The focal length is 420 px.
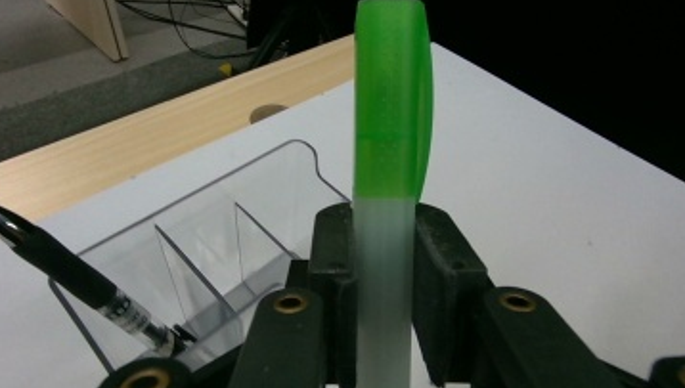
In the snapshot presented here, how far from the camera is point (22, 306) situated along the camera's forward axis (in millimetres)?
243

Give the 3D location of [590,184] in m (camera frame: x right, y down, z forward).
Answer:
(0.236, -0.009, 0.393)

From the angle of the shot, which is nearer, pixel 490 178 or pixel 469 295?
pixel 469 295

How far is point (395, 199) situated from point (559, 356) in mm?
39

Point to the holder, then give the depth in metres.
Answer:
(228, 230), 0.220 metres

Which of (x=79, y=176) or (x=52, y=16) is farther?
(x=52, y=16)

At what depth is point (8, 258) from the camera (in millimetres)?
264

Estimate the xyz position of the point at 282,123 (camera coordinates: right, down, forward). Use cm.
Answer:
(-5.7, -6.6, 39.4)

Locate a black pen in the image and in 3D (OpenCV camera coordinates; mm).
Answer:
(73,270), at (-97, 28, 149)

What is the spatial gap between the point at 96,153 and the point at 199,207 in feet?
0.759

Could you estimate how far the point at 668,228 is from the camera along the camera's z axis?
1.199 ft

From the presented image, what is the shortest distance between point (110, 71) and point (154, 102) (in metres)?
0.255

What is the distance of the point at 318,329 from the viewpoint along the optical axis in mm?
64

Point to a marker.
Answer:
(389, 171)

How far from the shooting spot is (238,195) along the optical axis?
21.1 cm

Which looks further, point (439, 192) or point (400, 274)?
point (439, 192)

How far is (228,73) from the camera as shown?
5.365 feet

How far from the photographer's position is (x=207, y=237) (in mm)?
212

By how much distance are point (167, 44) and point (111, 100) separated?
41.1 centimetres

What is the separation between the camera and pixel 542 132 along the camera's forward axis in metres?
0.442
